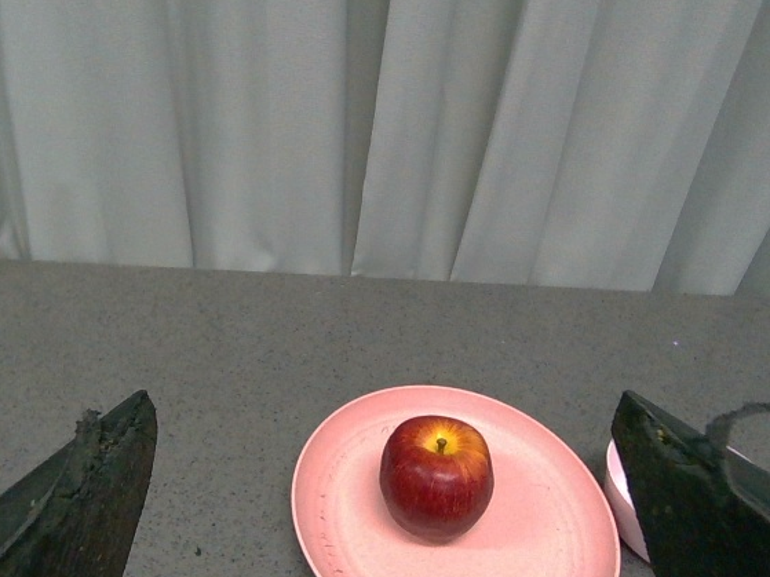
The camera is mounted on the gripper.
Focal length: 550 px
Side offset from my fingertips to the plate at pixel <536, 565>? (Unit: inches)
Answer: Lining my fingers up with the plate at pixel <536, 565> takes a sideways move of 5.2 inches to the right.
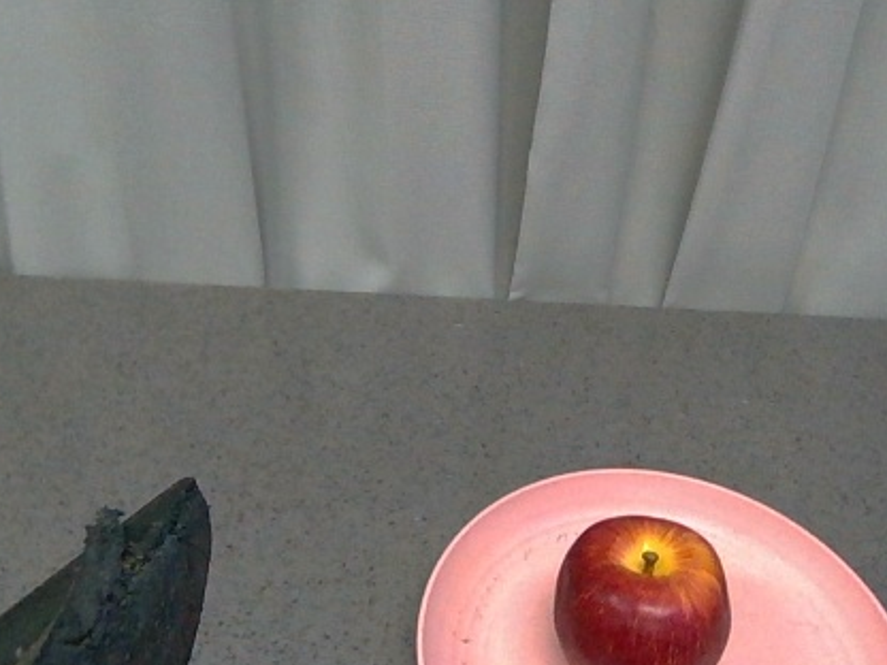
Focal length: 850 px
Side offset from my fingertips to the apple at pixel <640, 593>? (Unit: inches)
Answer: Lining my fingers up with the apple at pixel <640, 593> takes a sideways move of 2.3 inches to the right.
